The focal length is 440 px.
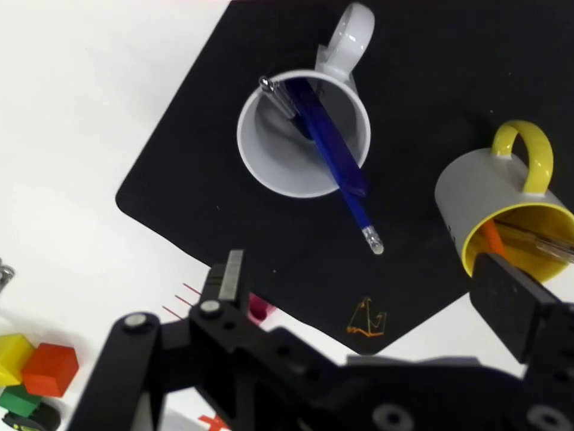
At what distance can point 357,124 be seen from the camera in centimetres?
28.4

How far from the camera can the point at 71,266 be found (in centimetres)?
50.2

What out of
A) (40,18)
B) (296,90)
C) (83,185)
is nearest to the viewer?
(296,90)

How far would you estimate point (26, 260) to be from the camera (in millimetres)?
505

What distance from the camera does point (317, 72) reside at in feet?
0.829

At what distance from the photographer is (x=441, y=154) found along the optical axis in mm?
381

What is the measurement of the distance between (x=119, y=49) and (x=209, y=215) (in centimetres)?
17.0

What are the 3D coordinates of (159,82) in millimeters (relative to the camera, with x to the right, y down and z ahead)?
(-109, -114, 374)

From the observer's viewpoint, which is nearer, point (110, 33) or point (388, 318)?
point (110, 33)

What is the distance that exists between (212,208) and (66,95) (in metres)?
0.164

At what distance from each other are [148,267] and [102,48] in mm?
235

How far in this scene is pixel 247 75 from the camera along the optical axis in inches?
14.17

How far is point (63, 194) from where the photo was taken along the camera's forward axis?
17.58 inches

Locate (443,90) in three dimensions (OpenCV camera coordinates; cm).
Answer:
(12.5, -10.0, 35.2)

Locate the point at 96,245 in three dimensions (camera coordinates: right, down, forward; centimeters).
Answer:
(-21.0, 3.3, 48.2)

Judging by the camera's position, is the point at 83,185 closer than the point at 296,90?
No

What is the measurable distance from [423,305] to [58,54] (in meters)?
0.434

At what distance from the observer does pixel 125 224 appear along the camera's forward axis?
461mm

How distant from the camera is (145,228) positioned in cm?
46.2

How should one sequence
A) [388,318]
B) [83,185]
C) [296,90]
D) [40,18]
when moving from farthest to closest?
[388,318], [83,185], [40,18], [296,90]

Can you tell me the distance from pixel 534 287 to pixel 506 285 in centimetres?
1.1

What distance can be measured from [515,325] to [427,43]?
0.263 meters

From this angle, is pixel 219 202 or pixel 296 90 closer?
pixel 296 90
